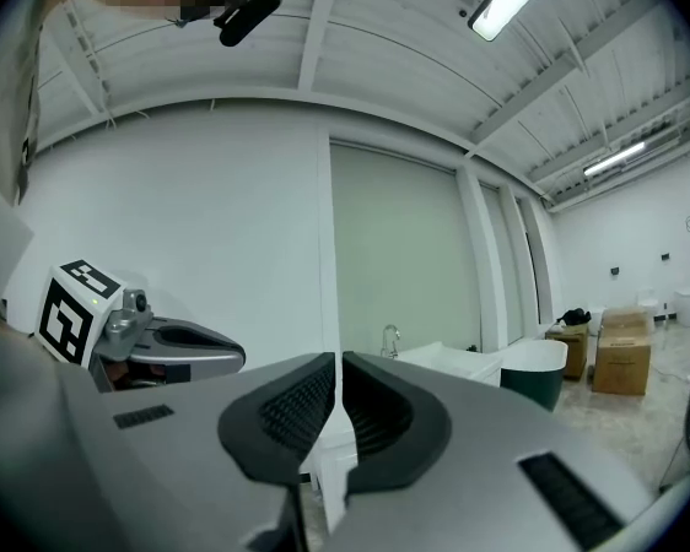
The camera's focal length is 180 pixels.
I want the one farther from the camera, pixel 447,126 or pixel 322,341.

pixel 447,126

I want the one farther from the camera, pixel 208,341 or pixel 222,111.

pixel 222,111

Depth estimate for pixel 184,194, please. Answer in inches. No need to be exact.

~32 inches

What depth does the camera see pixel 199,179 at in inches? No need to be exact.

~34 inches

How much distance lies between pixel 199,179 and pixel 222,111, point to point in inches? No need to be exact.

~27 inches

